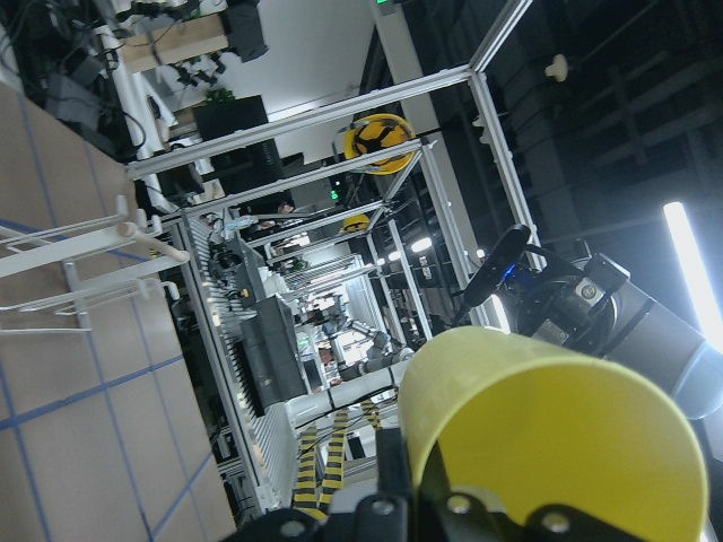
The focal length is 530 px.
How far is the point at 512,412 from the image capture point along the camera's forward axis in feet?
0.706

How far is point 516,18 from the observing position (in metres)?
1.070

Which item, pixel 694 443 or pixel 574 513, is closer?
pixel 574 513

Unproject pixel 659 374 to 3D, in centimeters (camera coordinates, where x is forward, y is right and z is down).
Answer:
(49.2, 26.9, 9.7)

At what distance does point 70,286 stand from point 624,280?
29.76 inches

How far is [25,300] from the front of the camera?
2.167ft

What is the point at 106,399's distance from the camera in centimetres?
77.4

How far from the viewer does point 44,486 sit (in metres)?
0.558

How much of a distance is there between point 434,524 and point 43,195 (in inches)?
34.76

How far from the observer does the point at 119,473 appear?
726mm

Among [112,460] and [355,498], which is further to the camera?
[112,460]

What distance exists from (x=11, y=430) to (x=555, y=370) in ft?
1.879

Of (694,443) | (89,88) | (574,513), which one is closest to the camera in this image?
(574,513)

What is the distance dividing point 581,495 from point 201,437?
3.496ft

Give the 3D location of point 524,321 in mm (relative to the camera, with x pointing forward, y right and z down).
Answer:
(410, 120, 40)

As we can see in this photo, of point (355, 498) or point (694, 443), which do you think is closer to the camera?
point (355, 498)

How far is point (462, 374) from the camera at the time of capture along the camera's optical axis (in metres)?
0.157

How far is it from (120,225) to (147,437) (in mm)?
460

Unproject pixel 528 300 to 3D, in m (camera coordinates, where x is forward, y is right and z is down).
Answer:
(0.426, 0.127, 0.025)

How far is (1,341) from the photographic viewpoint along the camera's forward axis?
1.902 ft

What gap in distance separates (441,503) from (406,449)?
34mm

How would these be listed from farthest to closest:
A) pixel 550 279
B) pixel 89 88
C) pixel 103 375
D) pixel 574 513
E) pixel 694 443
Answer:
pixel 89 88 > pixel 103 375 > pixel 550 279 > pixel 694 443 > pixel 574 513

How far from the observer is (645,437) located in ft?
0.565
